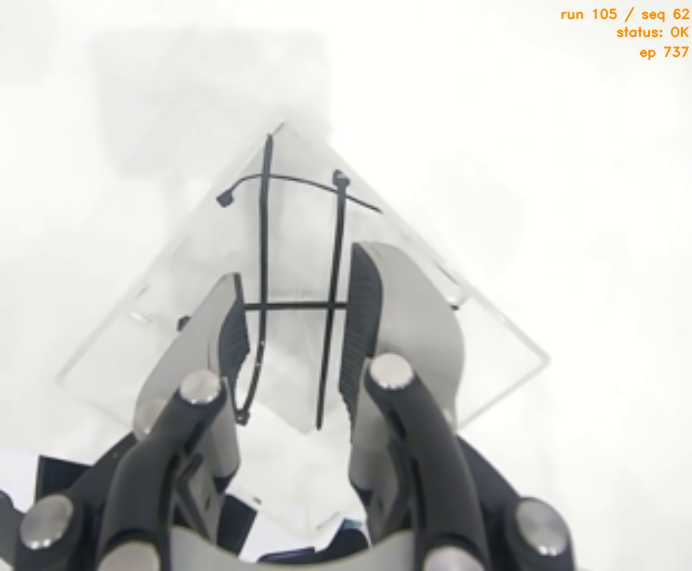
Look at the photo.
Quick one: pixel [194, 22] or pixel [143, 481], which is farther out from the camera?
pixel [194, 22]

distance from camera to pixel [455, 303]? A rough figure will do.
about 16 cm

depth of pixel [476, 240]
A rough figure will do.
about 15 cm

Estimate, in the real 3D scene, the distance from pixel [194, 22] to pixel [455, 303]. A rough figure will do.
about 12 cm

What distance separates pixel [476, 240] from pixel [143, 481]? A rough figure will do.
about 12 cm

